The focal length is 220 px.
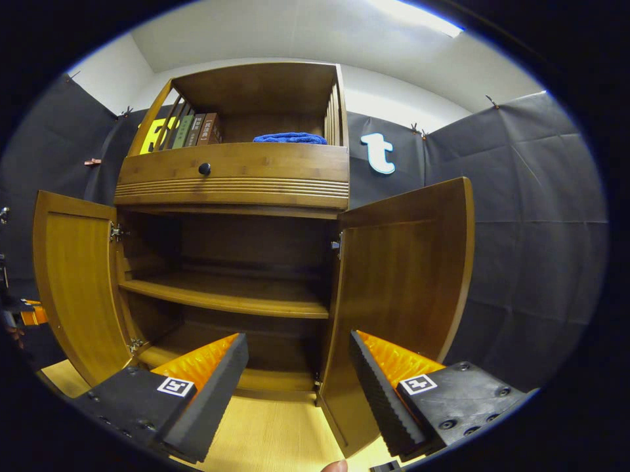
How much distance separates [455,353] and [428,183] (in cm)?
100.5

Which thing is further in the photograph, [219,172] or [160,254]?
[160,254]

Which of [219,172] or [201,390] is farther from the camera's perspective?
[219,172]

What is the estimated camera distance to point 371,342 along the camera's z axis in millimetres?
121

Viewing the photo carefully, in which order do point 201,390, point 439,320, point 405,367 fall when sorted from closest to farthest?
point 201,390
point 405,367
point 439,320

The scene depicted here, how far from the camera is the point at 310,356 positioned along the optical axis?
605 millimetres

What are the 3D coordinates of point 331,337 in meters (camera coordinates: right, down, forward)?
(0.037, 0.227, 0.371)

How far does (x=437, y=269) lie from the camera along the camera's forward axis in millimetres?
147

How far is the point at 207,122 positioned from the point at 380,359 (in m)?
0.796

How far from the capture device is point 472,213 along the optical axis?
0.122 metres

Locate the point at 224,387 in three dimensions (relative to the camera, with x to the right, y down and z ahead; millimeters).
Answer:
(-45, 91, 75)

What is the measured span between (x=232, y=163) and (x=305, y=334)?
0.732 meters

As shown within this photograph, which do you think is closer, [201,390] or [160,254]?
[201,390]

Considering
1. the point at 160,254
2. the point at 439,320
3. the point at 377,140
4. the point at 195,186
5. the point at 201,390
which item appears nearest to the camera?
the point at 201,390

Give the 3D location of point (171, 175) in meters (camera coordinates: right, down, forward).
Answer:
(-0.278, -0.139, 0.329)

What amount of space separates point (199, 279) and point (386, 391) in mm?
606

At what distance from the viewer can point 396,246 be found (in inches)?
8.43

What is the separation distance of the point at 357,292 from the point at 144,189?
456 mm

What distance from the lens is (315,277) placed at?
73.7cm

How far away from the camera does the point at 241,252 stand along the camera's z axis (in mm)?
694

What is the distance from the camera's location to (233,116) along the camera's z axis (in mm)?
700

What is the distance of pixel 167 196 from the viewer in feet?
1.069

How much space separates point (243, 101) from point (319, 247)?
2.300ft
